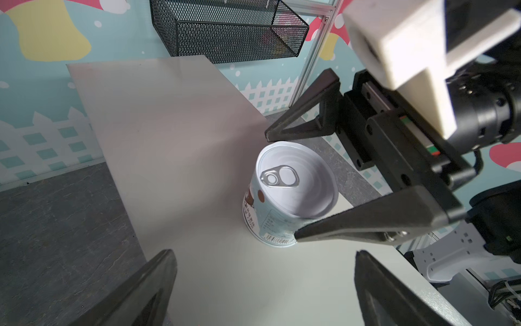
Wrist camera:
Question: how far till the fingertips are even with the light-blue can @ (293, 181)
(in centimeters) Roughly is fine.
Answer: 7 cm

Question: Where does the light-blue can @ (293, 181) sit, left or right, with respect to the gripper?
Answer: Right

